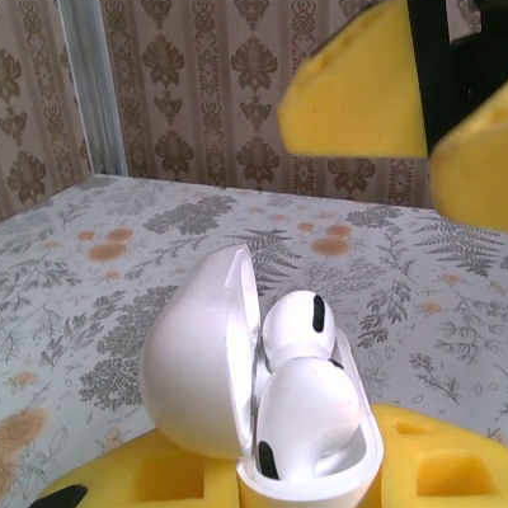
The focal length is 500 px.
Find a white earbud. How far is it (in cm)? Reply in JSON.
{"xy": [310, 410], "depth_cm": 6.8}
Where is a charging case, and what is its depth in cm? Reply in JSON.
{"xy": [202, 368], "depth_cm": 6.1}
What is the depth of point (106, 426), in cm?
31.7
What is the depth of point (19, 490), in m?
0.275
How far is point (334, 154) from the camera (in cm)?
17.3
